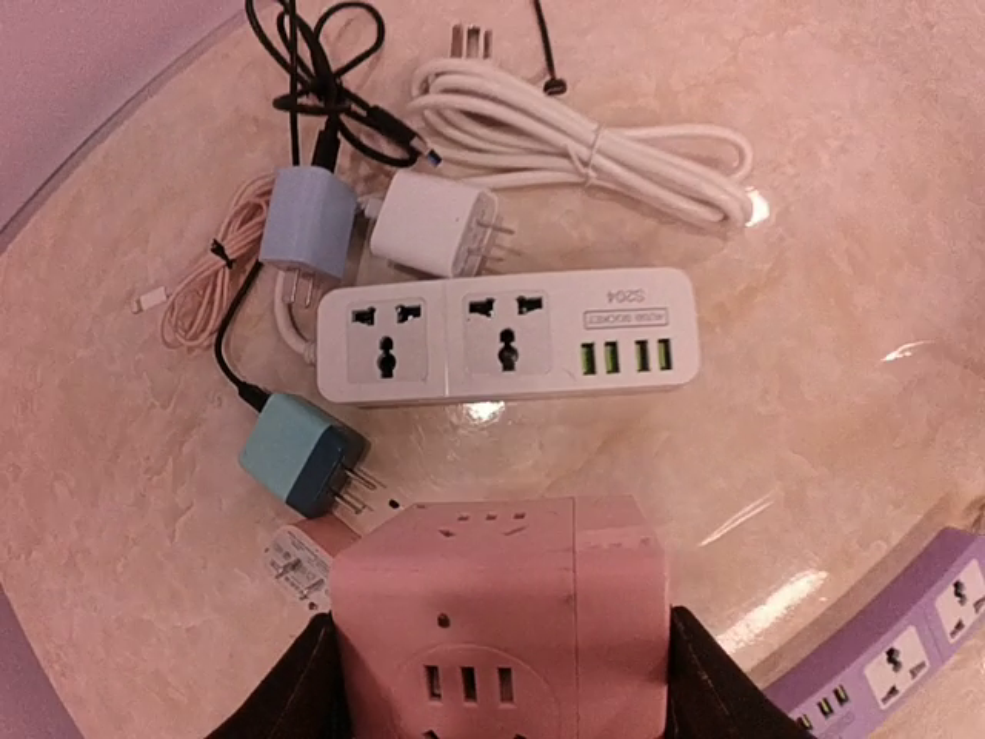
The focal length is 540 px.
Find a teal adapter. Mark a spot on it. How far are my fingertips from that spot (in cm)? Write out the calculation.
Where the fingertips would meet: at (501, 639), depth ≈ 9.4 cm
Teal adapter: at (302, 453), depth ≈ 22.1 cm
Forward = object depth − fingertip depth = 22.1 − 9.4 = 12.7 cm
Right of the fingertips ≈ -8.3 cm
Down from the fingertips ≈ -1.5 cm
Total distance = √(forward² + right² + down²) = √(12.7² + (-8.3)² + (-1.5)²) = 15.2 cm
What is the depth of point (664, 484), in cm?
23.5
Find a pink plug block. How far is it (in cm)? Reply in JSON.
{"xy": [494, 619], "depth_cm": 7.8}
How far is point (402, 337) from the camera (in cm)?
22.0
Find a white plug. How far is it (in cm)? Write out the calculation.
Pixel: (436, 227)
Edges: (382, 206), (492, 243)
Apparent size = √((492 − 382)² + (243 − 206)²) = 116 px
Real size ≈ 5.1 cm
Distance from the camera = focal length × real size / apparent size = 540 × 5.1 / 116 = 23.7 cm
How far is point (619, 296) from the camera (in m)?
0.215
